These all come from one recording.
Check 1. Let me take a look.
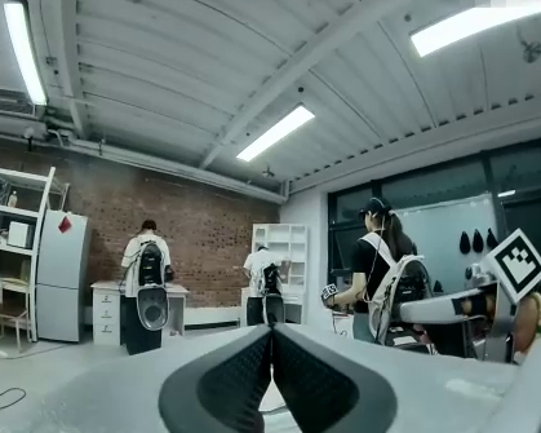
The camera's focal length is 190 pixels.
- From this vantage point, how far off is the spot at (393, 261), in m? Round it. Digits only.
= 1.0
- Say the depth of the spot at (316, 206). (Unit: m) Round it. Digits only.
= 3.5
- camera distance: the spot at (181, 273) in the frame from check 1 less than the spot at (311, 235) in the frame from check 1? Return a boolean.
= true
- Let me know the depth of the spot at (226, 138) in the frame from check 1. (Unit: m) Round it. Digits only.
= 2.4
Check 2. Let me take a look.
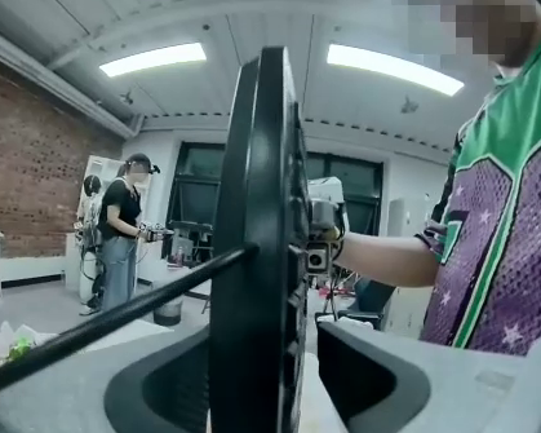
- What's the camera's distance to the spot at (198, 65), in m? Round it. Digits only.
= 1.9
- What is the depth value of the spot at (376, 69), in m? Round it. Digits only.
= 1.3
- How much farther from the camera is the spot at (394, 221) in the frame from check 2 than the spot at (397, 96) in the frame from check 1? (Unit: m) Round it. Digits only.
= 0.8
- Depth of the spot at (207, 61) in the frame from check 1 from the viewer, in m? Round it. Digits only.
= 1.5
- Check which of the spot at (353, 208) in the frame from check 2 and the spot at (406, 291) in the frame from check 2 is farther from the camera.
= spot at (353, 208) in the frame from check 2
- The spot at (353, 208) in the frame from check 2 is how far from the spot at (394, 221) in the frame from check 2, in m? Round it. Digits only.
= 0.7
